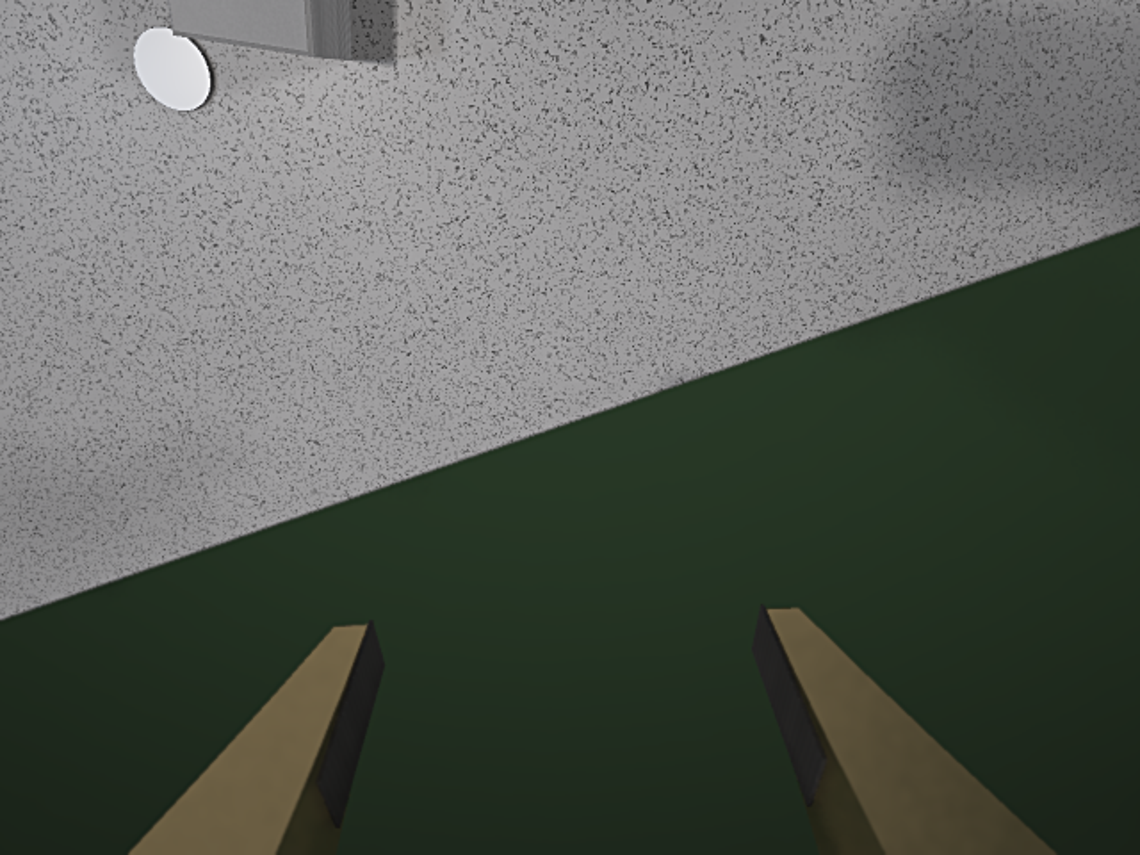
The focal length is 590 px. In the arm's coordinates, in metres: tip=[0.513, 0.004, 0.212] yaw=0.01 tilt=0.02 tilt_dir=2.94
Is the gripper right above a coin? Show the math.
Coin: pixel (173, 70)
Going straight down, the gripper lands at: (564, 318)
Gap right in the picture ≈ -0.123 m
Gap up in the picture ≈ 0.087 m
Picture right, in the arm's axes = (cos(yaw), sin(yaw)) = (cos(0.01), sin(0.01)) = (1.000, 0.010)
Picture up, in the arm's axes = (-sin(yaw), cos(yaw)) = (-0.010, 1.000)
Move = gap right × picture right + gap up × picture up = -0.123 × (1.000, 0.010) + 0.087 × (-0.010, 1.000) = (-0.124, 0.086) m
Target = tip + move = (0.513, 0.004) + (-0.124, 0.086) = (0.389, 0.090) m
Length of the move = √((-0.124)² + 0.086²) = 0.151 m
Lined up (within 0.02 m)? 0.151 ≥ 0.02, so no
